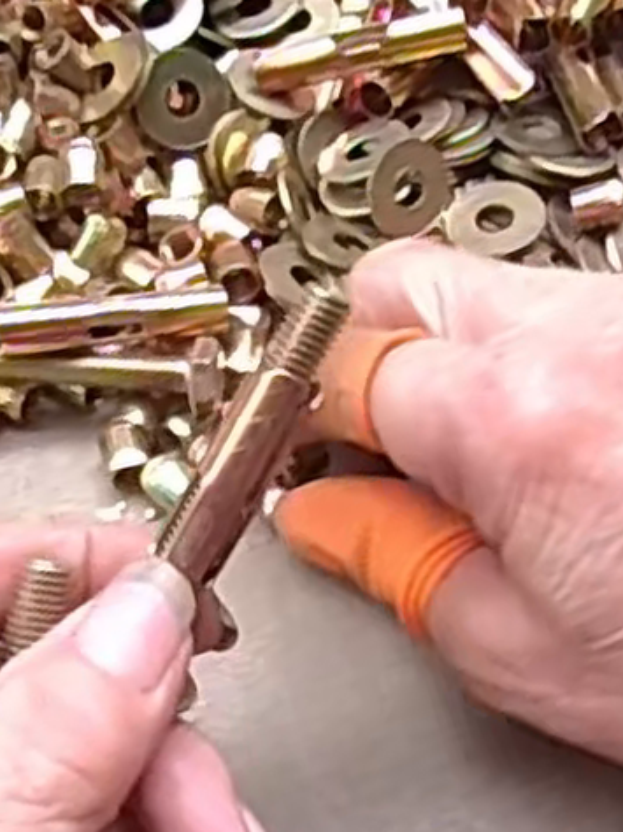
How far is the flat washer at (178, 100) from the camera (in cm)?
28.2
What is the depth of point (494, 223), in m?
0.276
